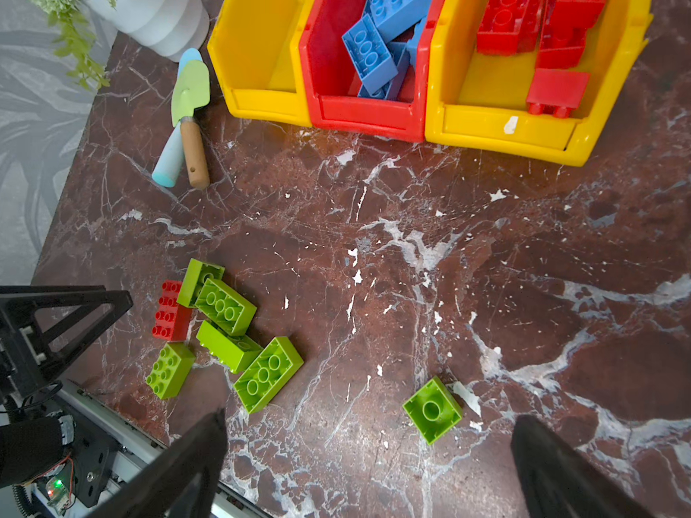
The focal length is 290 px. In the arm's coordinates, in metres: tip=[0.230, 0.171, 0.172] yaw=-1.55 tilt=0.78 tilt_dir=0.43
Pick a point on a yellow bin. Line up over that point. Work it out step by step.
Yellow bin: pixel (477, 87)
Going straight down, the gripper lands at: (434, 370)
Gap right in the image ~ 0.055 m
Gap up in the image ~ 0.235 m
Image right, in the arm's axes = (cos(yaw), sin(yaw)) = (cos(-1.55), sin(-1.55)) = (0.021, -1.000)
Image up, in the arm's axes = (-sin(yaw), cos(yaw)) = (1.000, 0.021)
Move = gap right * image right + gap up * image up = 0.055 * (0.021, -1.000) + 0.235 * (1.000, 0.021) = (0.236, -0.050) m
New position = tip + move = (0.230, 0.171) + (0.236, -0.050) = (0.466, 0.121) m
Length of the move = sqrt(0.236**2 + (-0.050)**2) = 0.241 m
Lined up before moving (within 0.02 m)? 0.241 >= 0.02, so no
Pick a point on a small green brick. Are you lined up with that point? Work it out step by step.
Small green brick: pixel (276, 364)
Going straight down, the gripper lands at: (434, 370)
Gap right in the image ~ -0.147 m
Gap up in the image ~ 0.003 m
Image right, in the arm's axes = (cos(yaw), sin(yaw)) = (cos(-1.55), sin(-1.55)) = (0.021, -1.000)
Image up, in the arm's axes = (-sin(yaw), cos(yaw)) = (1.000, 0.021)
Move = gap right * image right + gap up * image up = -0.147 * (0.021, -1.000) + 0.003 * (1.000, 0.021) = (0.000, 0.147) m
New position = tip + move = (0.230, 0.171) + (0.000, 0.147) = (0.230, 0.318) m
Length of the move = sqrt(0.000**2 + 0.147**2) = 0.147 m
Lined up (within 0.02 m)? 0.147 >= 0.02, so no
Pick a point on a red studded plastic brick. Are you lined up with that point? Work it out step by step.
Red studded plastic brick: pixel (172, 317)
Going straight down, the gripper lands at: (434, 370)
Gap right in the image ~ -0.289 m
Gap up in the image ~ 0.048 m
Image right, in the arm's axes = (cos(yaw), sin(yaw)) = (cos(-1.55), sin(-1.55)) = (0.021, -1.000)
Image up, in the arm's axes = (-sin(yaw), cos(yaw)) = (1.000, 0.021)
Move = gap right * image right + gap up * image up = -0.289 * (0.021, -1.000) + 0.048 * (1.000, 0.021) = (0.042, 0.290) m
New position = tip + move = (0.230, 0.171) + (0.042, 0.290) = (0.272, 0.461) m
Length of the move = sqrt(0.042**2 + 0.290**2) = 0.293 m
Lined up (within 0.02 m)? 0.293 >= 0.02, so no
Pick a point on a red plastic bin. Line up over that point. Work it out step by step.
Red plastic bin: pixel (394, 119)
Going straight down, the gripper lands at: (434, 370)
Gap right in the image ~ -0.016 m
Gap up in the image ~ 0.199 m
Image right, in the arm's axes = (cos(yaw), sin(yaw)) = (cos(-1.55), sin(-1.55)) = (0.021, -1.000)
Image up, in the arm's axes = (-sin(yaw), cos(yaw)) = (1.000, 0.021)
Move = gap right * image right + gap up * image up = -0.016 * (0.021, -1.000) + 0.199 * (1.000, 0.021) = (0.199, 0.020) m
New position = tip + move = (0.230, 0.171) + (0.199, 0.020) = (0.429, 0.191) m
Length of the move = sqrt(0.199**2 + 0.020**2) = 0.200 m
Lined up before moving (within 0.02 m)? 0.200 >= 0.02, so no
